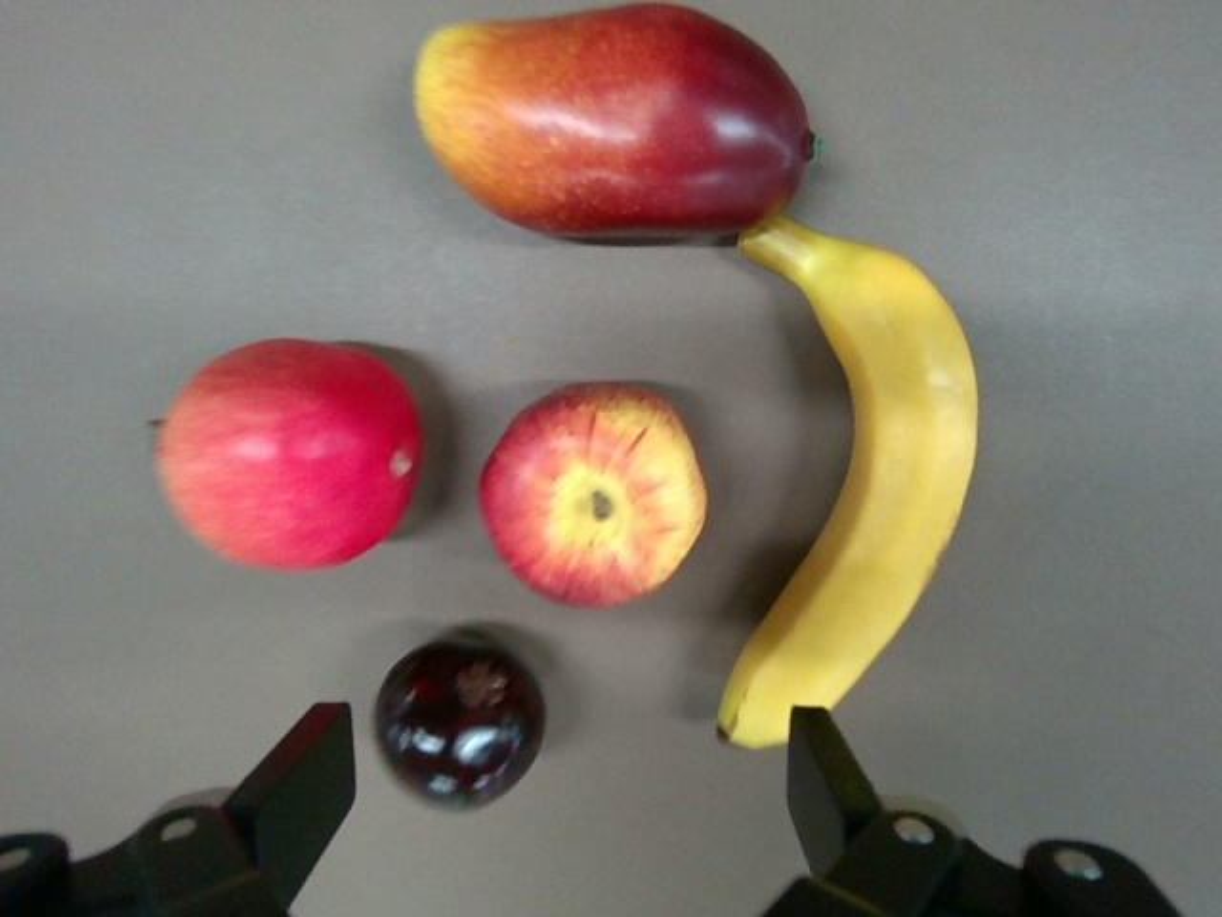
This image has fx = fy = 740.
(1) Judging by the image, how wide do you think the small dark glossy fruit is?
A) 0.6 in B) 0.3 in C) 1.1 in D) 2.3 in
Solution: D
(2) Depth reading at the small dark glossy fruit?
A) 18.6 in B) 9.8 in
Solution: B
